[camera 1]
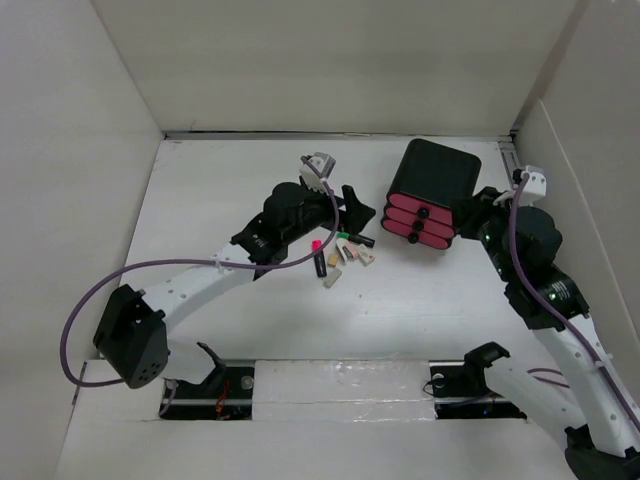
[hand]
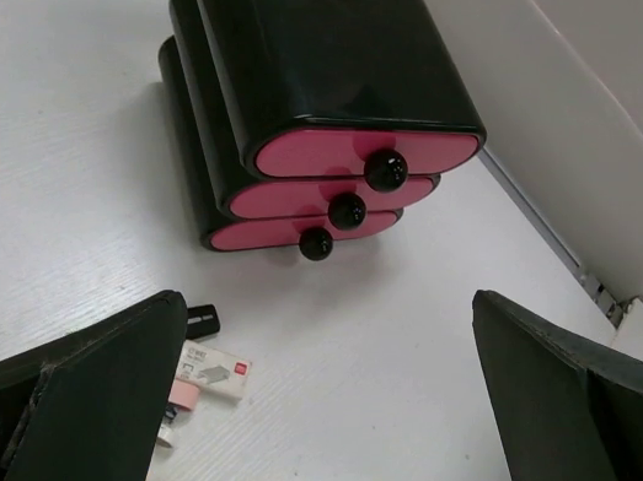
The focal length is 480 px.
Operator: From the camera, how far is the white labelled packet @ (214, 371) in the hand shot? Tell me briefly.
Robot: Depth: 0.358 m.
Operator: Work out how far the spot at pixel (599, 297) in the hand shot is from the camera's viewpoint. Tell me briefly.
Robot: Somewhere near 0.640 m.
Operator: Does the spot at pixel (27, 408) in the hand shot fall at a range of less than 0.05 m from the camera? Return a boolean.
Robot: False
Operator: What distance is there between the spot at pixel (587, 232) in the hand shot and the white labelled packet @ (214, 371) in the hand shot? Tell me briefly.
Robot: It comes to 0.546 m.
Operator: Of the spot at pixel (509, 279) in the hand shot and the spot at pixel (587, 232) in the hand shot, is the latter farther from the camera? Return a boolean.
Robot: True
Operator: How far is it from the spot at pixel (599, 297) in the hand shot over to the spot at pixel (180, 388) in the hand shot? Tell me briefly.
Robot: About 0.569 m, straight-line.
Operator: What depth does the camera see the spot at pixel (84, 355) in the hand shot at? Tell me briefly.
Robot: The depth is 0.096 m.
